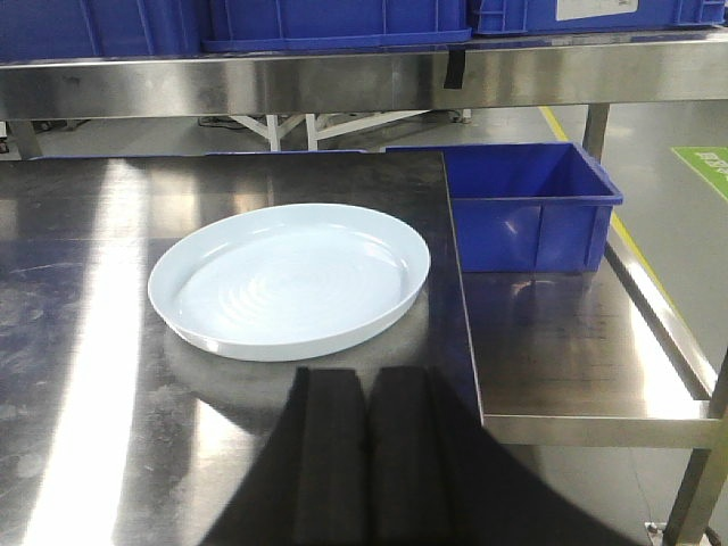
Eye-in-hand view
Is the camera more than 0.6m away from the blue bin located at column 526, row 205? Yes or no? Yes
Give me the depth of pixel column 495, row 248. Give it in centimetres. 111.5cm
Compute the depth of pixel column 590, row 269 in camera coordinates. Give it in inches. 44.4in
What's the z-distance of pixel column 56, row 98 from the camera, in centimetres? 62.0cm
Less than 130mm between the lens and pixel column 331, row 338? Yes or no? No
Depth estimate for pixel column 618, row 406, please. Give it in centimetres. 83.0cm
